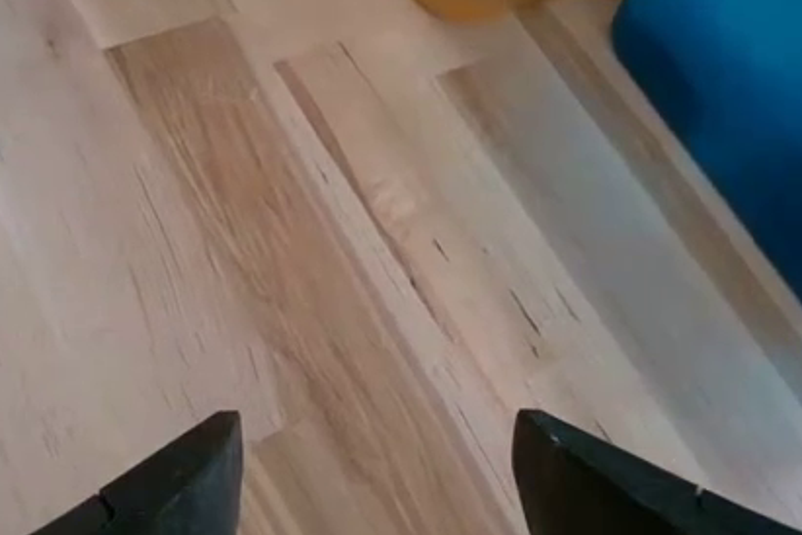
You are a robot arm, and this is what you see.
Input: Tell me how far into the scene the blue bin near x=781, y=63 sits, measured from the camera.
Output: The blue bin near x=781, y=63 sits about 17.8 cm away.
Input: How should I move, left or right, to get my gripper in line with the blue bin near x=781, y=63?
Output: My answer: right.
